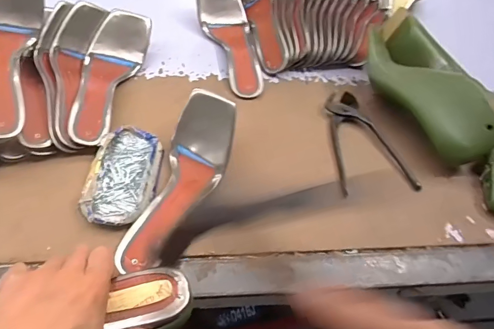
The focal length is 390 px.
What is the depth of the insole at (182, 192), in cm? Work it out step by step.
Endpoints: (220, 95), (136, 272)
Physical size: about 22.5 cm
Apparent size = sqrt((220 - 136)^2 + (272 - 95)^2) = 196 px
Depth = focal length * physical size / apparent size = 390 * 22.5 / 196 = 44.8 cm
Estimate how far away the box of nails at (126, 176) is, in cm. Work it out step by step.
Endpoints: (140, 129), (107, 226)
Physical size: about 12.2 cm
Apparent size = sqrt((140 - 107)^2 + (226 - 129)^2) = 102 px
Depth = focal length * physical size / apparent size = 390 * 12.2 / 102 = 46.6 cm
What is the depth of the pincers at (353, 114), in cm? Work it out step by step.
Endpoints: (343, 92), (416, 191)
Physical size: about 16.6 cm
Apparent size = sqrt((416 - 343)^2 + (191 - 92)^2) = 123 px
Depth = focal length * physical size / apparent size = 390 * 16.6 / 123 = 52.6 cm
